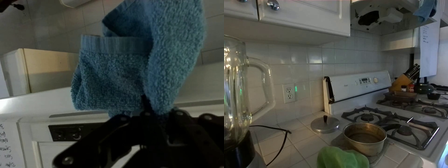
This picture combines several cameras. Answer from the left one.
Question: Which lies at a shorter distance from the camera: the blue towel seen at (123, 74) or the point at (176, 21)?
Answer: the point at (176, 21)

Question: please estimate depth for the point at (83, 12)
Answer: approx. 79.0 centimeters

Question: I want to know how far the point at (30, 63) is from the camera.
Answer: approx. 58.6 centimeters

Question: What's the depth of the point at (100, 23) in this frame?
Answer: approx. 76.1 centimeters

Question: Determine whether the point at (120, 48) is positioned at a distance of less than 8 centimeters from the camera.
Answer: no

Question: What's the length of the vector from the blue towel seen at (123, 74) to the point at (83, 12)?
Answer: approx. 72.9 centimeters

